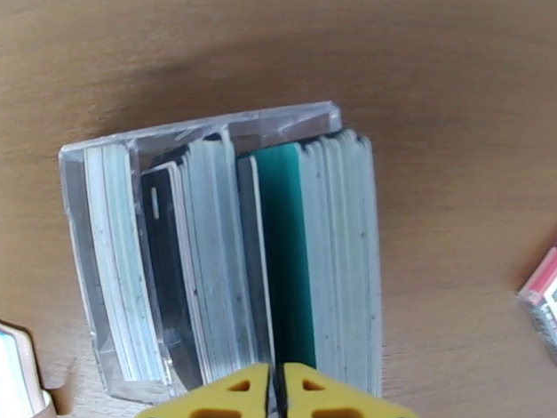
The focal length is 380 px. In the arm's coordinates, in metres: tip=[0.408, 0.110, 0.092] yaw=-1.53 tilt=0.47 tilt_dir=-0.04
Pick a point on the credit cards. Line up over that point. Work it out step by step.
Credit cards: at (330, 241)
Where the gripper would land: (295, 351)
Gap right in the image ~ 0.008 m
Gap up in the image ~ 0.033 m
Image right, in the arm's axes = (cos(yaw), sin(yaw)) = (cos(-1.53), sin(-1.53)) = (0.041, -0.999)
Image up, in the arm's axes = (-sin(yaw), cos(yaw)) = (0.999, 0.041)
Move = gap right * image right + gap up * image up = 0.008 * (0.041, -0.999) + 0.033 * (0.999, 0.041) = (0.033, -0.007) m
New position = tip + move = (0.408, 0.110) + (0.033, -0.007) = (0.441, 0.103) m
Length of the move = sqrt(0.033**2 + (-0.007)**2) = 0.034 m
Lined up before the move (within 0.02 m)? 0.034 >= 0.02, so no
